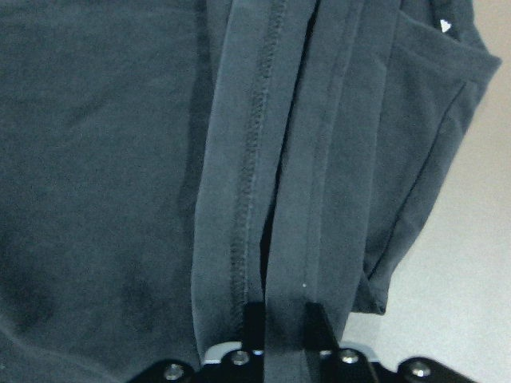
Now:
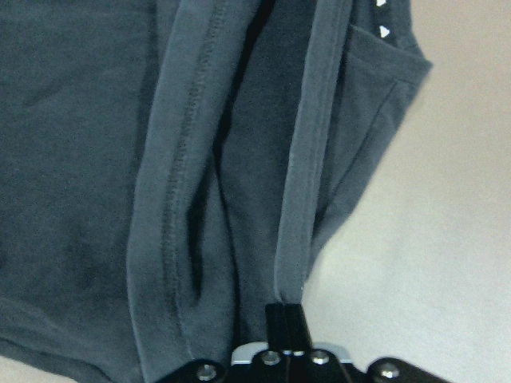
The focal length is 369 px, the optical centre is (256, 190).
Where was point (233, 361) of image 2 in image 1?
on the gripper
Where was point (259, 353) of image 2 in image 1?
on the gripper
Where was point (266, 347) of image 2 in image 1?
on the gripper
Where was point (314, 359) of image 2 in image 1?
on the gripper
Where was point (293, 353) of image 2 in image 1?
on the gripper
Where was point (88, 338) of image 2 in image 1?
out of view
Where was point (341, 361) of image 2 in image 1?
on the gripper
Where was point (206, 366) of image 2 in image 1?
on the gripper
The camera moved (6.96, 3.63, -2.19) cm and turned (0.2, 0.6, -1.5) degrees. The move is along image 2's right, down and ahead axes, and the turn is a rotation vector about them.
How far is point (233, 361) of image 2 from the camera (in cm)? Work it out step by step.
Match in image 1: it moves with the camera, so can't triangulate
Estimated depth: about 11.3 cm
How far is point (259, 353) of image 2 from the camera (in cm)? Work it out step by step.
Match in image 1: it moves with the camera, so can't triangulate
Estimated depth: about 11.4 cm
